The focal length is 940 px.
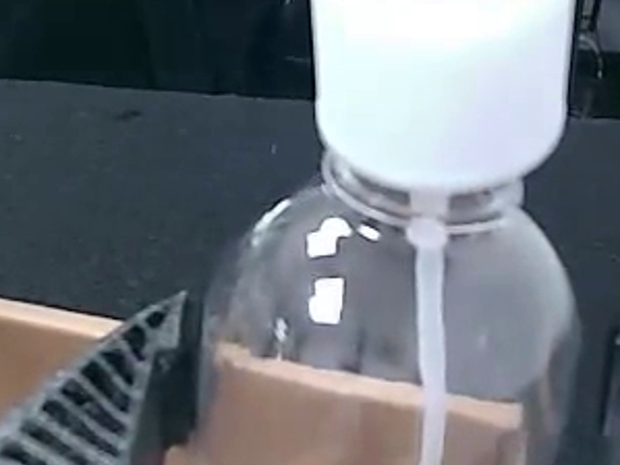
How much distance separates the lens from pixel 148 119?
0.292m

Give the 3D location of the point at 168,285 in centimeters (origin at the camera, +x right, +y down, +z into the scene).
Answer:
(-3.5, 1.3, 23.6)

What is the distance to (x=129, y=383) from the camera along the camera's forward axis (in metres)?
0.109

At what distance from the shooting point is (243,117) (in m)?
0.294

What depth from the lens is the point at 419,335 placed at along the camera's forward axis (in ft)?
0.343

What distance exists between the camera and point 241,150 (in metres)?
0.281

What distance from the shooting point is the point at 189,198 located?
263mm

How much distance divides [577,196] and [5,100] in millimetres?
182

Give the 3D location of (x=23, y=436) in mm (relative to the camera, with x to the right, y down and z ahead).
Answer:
(-30, 21, 100)

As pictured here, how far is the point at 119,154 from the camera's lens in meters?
0.277

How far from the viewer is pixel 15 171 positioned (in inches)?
10.73

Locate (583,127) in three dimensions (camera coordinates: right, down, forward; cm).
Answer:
(8.5, -3.3, 29.3)

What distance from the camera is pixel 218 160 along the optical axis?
276 mm
